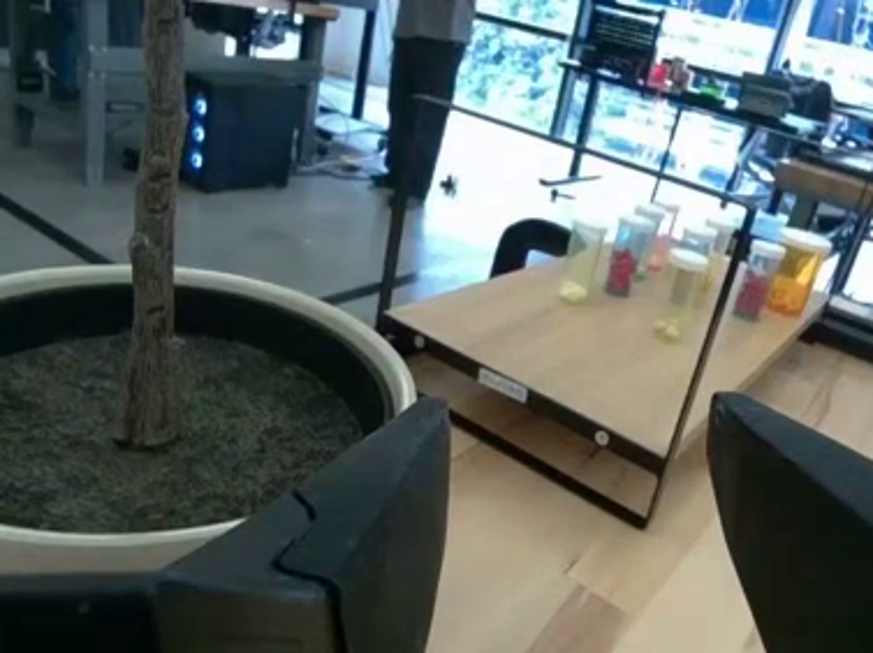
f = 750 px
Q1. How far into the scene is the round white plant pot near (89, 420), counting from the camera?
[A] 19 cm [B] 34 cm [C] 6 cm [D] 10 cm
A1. [A]

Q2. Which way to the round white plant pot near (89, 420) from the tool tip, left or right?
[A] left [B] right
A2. [A]

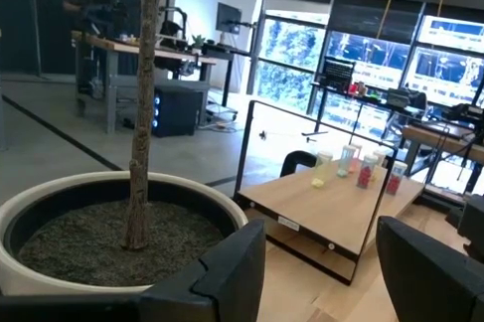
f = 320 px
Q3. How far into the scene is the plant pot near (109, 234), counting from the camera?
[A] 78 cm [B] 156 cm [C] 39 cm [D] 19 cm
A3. [D]

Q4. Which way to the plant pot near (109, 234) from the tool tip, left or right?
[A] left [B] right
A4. [A]

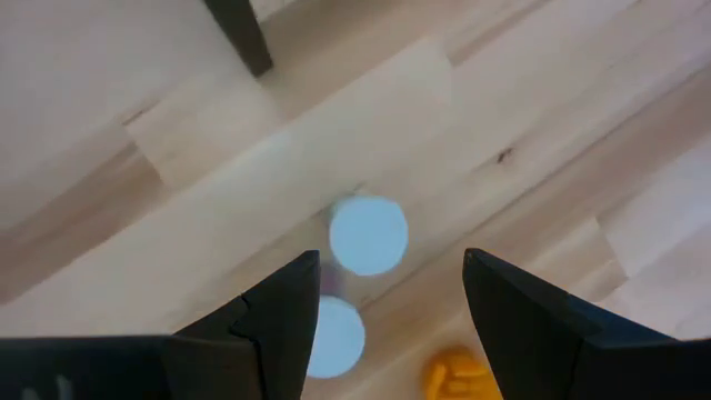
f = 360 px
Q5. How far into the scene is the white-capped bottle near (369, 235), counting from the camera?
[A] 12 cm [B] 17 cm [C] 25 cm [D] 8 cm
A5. [A]

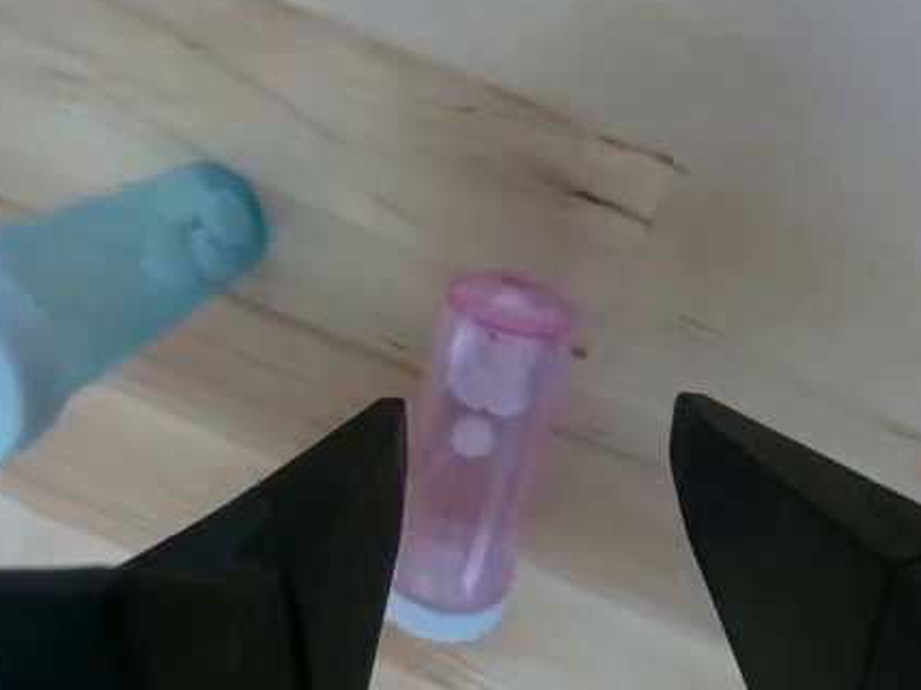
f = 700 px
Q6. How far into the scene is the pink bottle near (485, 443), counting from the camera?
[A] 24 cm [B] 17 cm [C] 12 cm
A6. [C]

